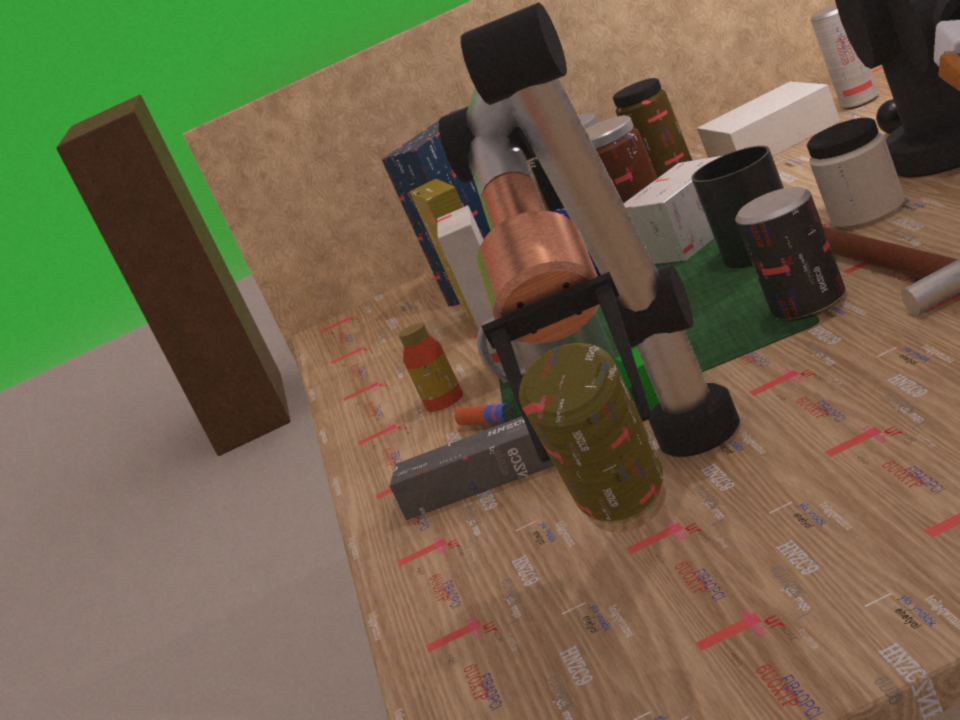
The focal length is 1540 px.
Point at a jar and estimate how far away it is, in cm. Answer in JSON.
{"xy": [855, 173], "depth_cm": 160.2}
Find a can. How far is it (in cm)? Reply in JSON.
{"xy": [843, 61], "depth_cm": 203.7}
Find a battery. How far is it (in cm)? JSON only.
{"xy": [484, 414], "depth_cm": 154.1}
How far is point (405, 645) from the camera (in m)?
1.195
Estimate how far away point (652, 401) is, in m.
1.402
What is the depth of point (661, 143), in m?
2.084
